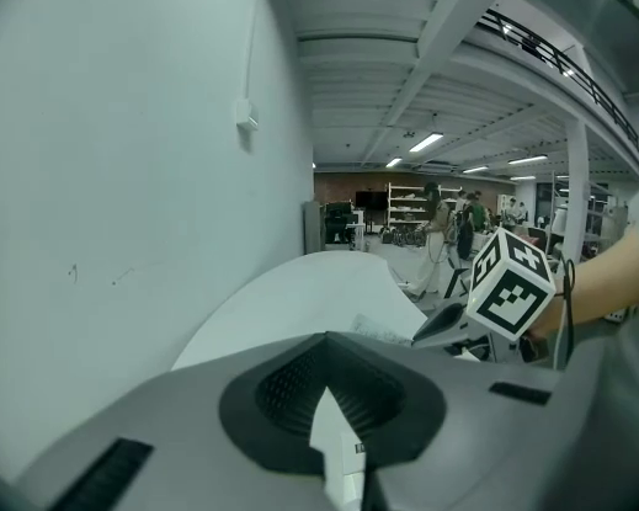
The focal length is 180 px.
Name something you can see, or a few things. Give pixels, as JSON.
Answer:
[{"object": "small white box", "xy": [347, 453]}]

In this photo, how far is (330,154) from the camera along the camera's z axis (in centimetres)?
447.4

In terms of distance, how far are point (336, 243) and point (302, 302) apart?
3.557 m

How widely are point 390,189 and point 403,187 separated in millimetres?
322

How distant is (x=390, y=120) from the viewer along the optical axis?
2524mm

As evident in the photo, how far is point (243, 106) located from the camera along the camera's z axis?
474 millimetres

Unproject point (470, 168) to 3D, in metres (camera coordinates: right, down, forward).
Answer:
(4.047, -2.268, 3.796)

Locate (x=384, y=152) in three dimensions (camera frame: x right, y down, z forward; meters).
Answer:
(1.622, -2.554, 4.052)

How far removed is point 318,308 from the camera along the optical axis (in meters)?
0.495

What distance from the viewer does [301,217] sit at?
158.7 cm

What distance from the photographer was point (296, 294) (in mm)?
572

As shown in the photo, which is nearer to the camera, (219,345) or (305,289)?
(219,345)

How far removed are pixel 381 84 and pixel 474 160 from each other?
12.791 ft

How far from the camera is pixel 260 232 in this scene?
762 mm

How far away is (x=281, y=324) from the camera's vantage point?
16.81 inches

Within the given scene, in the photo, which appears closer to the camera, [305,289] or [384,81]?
[305,289]

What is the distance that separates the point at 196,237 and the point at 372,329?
418mm
